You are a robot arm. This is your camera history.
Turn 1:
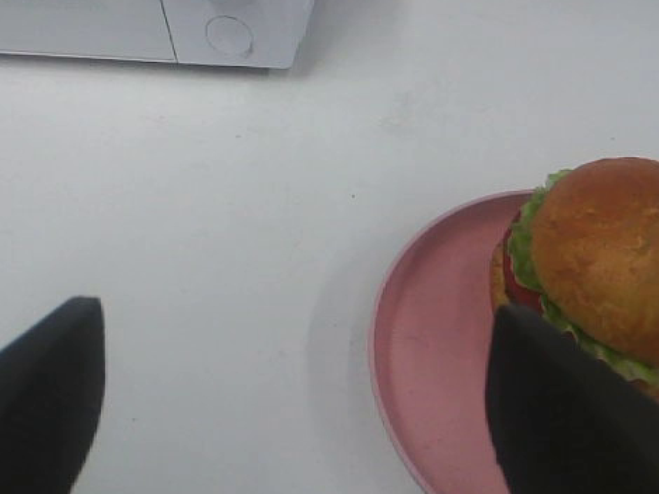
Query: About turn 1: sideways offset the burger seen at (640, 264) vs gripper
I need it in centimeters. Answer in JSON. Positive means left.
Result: {"left_cm": -14.5}
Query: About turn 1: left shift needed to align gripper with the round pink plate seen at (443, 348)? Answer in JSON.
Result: {"estimate": false}
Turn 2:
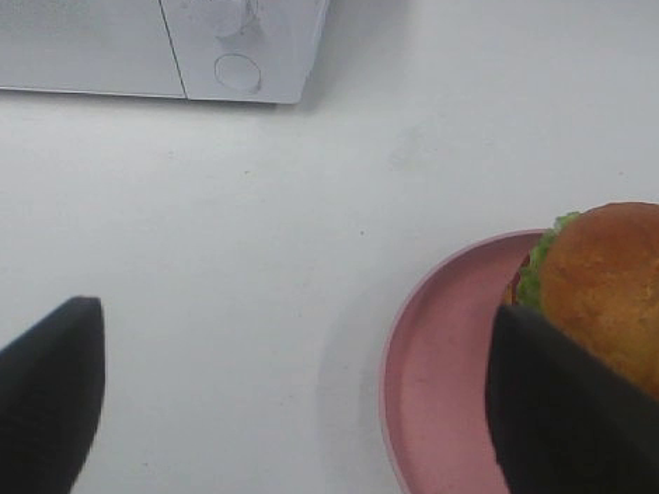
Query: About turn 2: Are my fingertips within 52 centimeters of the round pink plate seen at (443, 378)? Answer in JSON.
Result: {"estimate": true}
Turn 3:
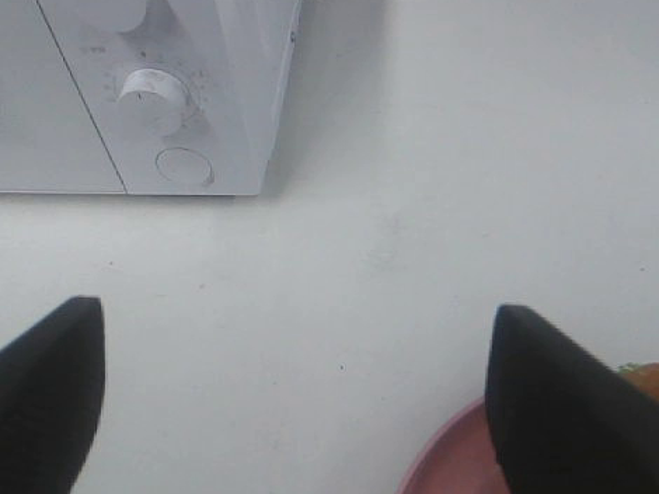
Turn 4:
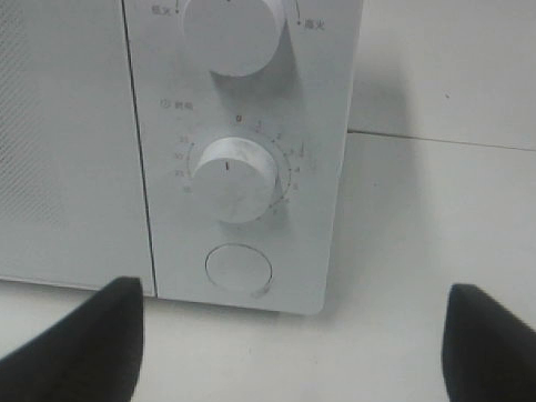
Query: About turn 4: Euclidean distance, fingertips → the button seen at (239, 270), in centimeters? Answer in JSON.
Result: {"estimate_cm": 17.8}
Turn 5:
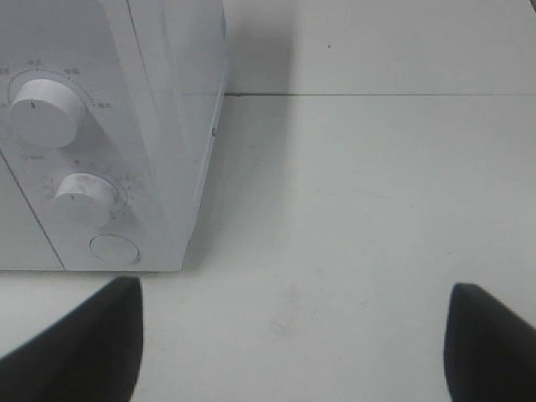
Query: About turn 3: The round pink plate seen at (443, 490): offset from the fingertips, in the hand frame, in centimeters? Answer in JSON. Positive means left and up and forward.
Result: {"left_cm": -7.0, "up_cm": -18.9, "forward_cm": 15.5}
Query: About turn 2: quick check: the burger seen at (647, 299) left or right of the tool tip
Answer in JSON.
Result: {"estimate": "right"}
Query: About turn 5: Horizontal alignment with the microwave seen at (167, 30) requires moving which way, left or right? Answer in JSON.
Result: {"estimate": "left"}
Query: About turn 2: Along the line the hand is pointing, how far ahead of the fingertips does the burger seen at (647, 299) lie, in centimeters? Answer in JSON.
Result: {"estimate_cm": 15.8}
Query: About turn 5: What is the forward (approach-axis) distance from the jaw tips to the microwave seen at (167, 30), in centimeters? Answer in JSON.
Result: {"estimate_cm": 29.8}
